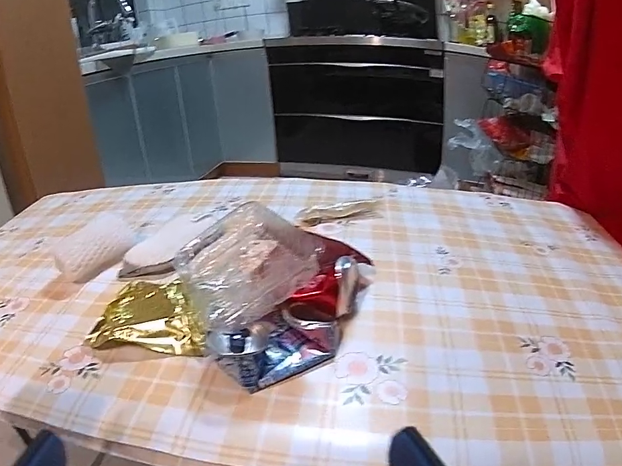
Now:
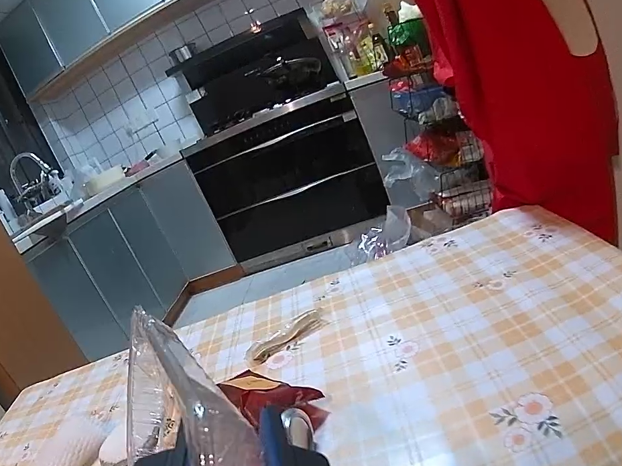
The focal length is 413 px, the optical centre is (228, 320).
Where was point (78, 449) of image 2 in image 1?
[106, 244]
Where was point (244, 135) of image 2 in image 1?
[331, 48]
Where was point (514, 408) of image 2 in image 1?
[538, 341]
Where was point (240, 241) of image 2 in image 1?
[286, 144]
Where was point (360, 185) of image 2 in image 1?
[418, 139]
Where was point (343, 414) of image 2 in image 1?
[386, 287]
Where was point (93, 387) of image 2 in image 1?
[126, 204]
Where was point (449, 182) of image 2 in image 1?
[507, 170]
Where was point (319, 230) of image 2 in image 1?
[364, 162]
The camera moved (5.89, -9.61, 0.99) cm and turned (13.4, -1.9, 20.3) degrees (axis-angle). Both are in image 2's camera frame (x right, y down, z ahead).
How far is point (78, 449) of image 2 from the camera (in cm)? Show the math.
Same point in image 1: (106, 244)
Lens distortion: too large to triangulate
Estimated depth ≈ 52.3 cm
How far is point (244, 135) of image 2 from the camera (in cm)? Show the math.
Same point in image 1: (331, 48)
Lens distortion: too large to triangulate
Estimated depth ≈ 192.2 cm
